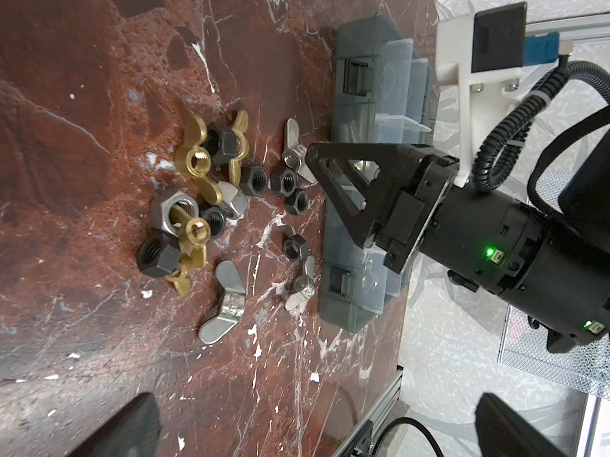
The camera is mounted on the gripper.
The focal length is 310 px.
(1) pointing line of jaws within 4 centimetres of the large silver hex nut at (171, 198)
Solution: No.
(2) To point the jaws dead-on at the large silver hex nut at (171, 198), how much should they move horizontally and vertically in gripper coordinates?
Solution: Left by 8.2 centimetres / up by 2.6 centimetres.
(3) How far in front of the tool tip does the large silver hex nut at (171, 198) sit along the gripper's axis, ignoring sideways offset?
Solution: Roughly 10.1 centimetres.
